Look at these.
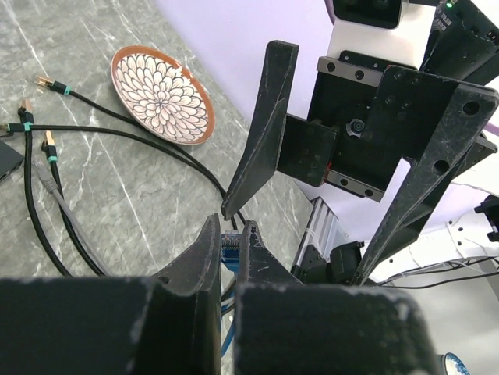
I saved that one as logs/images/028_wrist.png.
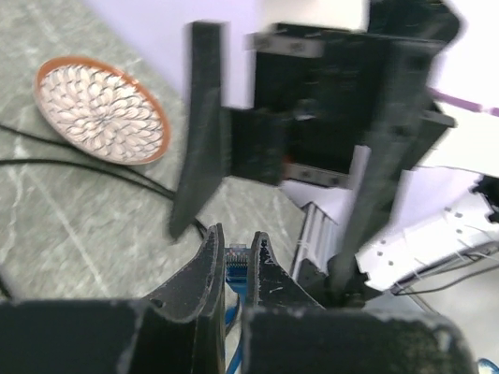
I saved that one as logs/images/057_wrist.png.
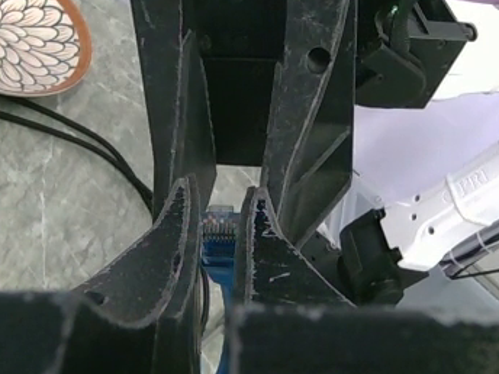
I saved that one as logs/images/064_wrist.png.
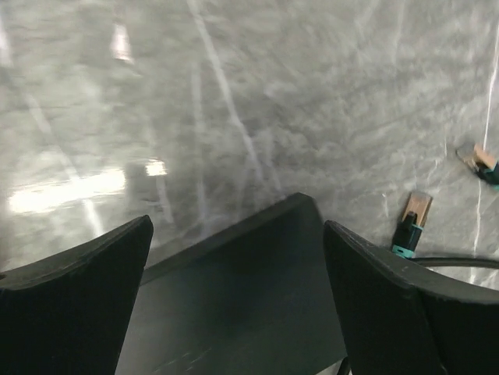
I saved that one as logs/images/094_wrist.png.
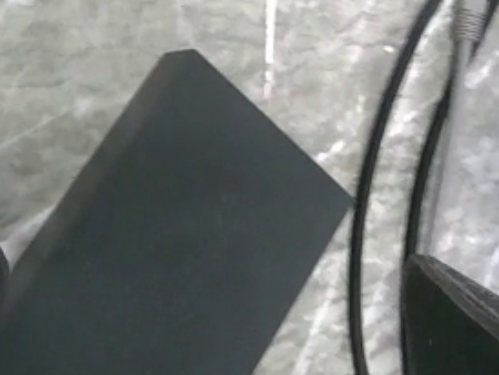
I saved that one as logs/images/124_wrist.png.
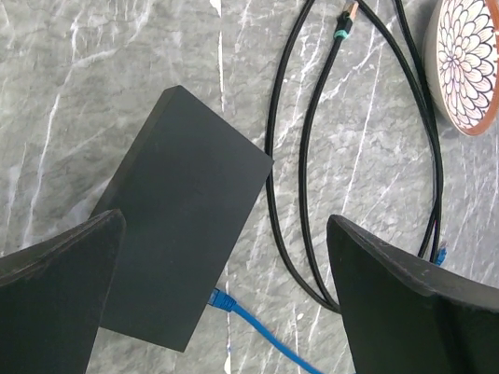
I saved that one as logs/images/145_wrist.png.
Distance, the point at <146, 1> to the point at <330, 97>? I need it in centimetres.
Estimated: 19.9 centimetres.
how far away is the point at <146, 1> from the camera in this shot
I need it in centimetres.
24.7 centimetres, roughly.
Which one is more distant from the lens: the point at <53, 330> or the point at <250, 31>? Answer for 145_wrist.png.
The farther one is the point at <250, 31>.
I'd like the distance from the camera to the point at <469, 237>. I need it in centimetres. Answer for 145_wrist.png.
Close to 59.0 centimetres.
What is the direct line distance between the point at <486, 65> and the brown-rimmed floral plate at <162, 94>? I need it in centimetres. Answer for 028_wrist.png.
Roughly 49.4 centimetres.
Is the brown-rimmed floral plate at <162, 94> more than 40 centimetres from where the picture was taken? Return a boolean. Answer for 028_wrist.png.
True
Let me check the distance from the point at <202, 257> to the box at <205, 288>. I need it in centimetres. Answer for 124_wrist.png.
About 1.2 centimetres apart.
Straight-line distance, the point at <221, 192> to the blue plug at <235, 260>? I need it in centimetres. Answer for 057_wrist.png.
57.0 centimetres
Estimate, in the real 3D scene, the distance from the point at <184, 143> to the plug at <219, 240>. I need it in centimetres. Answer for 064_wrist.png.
The distance is about 8.0 centimetres.
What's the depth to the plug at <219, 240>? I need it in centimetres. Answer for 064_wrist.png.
10.7 centimetres or so.
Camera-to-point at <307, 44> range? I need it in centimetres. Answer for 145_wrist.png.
34.2 centimetres, roughly.
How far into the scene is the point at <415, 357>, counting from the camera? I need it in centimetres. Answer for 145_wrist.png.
That's 7.7 centimetres.
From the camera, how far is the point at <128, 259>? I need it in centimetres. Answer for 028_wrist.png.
About 39.7 centimetres.
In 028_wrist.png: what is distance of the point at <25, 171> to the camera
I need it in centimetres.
It's roughly 35.2 centimetres from the lens.
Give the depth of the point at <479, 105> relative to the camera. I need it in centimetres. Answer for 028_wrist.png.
It's about 15.5 centimetres away.
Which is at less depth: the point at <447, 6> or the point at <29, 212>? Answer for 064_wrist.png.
The closer one is the point at <447, 6>.
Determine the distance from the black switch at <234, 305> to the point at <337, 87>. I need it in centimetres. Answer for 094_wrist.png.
Estimated: 14.3 centimetres.
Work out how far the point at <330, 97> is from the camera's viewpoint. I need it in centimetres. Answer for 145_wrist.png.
Somewhere near 36.7 centimetres.
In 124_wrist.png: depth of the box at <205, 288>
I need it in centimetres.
That's 26.9 centimetres.
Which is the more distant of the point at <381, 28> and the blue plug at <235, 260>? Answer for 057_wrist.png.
I think the point at <381, 28>.
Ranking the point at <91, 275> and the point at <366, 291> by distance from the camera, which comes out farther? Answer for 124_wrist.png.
The point at <366, 291> is further away.
